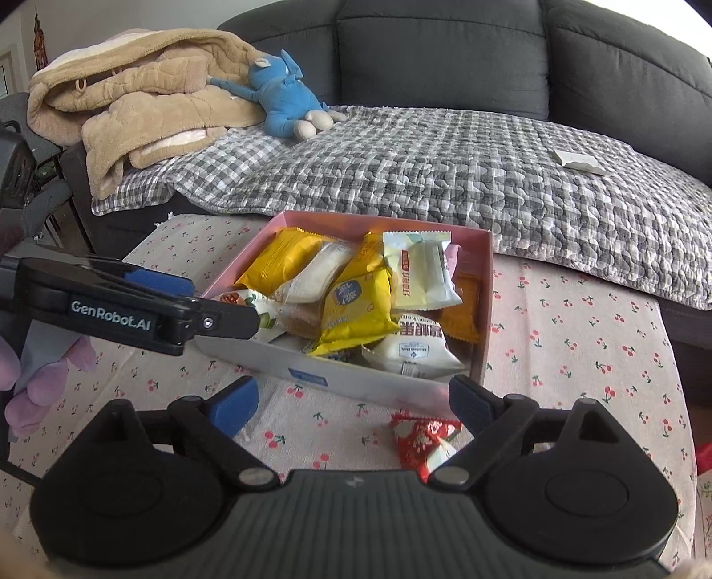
Comparing the pink box at <486, 285> with the yellow biscuit pack at <356, 307>, the nearer to the camera is the yellow biscuit pack.
Depth-wise, of the spot at pixel <378, 225> and the red wrapped snack at <422, 438>, the nearer is the red wrapped snack at <422, 438>.
From the lens, the spot at pixel <394, 280> is about 0.28 m away.
